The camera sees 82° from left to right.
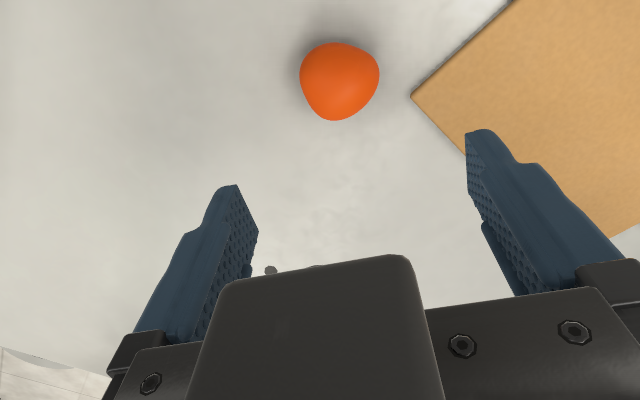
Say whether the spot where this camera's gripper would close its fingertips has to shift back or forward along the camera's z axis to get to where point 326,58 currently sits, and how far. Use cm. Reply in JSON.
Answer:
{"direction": "forward", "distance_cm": 10.8}

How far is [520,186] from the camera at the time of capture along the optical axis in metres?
0.106

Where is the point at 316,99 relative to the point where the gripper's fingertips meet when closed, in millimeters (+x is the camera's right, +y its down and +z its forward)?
(-16, -70, 119)

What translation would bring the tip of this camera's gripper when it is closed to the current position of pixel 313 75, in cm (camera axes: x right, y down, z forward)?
(-1.8, -8.5, 11.1)

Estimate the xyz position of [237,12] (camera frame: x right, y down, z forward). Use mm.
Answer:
(-65, -148, 289)

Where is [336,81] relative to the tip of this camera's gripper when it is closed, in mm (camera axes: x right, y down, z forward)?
(-2, -79, 105)

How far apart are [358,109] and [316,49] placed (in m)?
0.055

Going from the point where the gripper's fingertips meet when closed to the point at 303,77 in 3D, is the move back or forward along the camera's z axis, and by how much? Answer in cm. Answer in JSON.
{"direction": "forward", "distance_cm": 11.8}

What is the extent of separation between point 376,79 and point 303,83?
55 millimetres

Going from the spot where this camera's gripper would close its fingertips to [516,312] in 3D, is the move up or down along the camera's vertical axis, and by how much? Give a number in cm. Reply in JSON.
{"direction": "down", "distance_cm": 2.6}

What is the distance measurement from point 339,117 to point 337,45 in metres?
0.053

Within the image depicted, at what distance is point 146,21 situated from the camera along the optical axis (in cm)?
29.5

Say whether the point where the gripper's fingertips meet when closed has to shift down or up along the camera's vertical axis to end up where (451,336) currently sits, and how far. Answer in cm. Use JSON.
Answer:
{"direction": "down", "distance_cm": 3.0}

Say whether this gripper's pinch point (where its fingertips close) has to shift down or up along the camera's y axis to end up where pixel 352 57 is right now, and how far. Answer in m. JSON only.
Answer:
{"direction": "up", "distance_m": 0.098}

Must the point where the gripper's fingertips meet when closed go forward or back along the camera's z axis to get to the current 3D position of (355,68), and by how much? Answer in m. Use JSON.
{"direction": "forward", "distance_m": 0.106}

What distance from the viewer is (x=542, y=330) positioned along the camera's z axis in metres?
0.062

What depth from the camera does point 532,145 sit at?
1.104 ft

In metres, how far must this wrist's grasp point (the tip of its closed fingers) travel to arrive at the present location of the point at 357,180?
0.219

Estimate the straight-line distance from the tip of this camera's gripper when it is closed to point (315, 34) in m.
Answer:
0.189

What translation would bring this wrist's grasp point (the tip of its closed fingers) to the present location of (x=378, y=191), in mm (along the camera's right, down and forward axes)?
(47, -3, 224)
